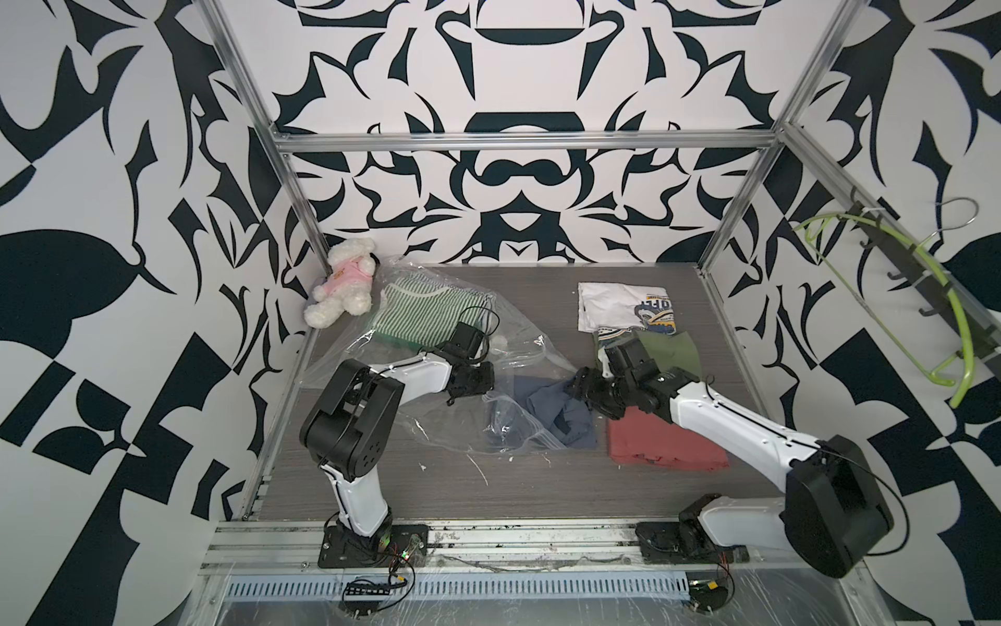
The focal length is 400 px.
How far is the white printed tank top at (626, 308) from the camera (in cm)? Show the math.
Physical size ≈ 25.8 cm
Opposite edges: (578, 305), (673, 310)
Apparent size = √((673 - 578)² + (310 - 305)²) = 95 px
Distance = focal length · physical size / apparent size = 400 · 25.8 / 95 = 108.6 cm
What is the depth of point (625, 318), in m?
1.074
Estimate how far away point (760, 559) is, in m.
0.739
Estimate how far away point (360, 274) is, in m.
1.078
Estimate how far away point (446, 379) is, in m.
0.685
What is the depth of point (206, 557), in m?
0.741
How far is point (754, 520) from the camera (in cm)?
53.8
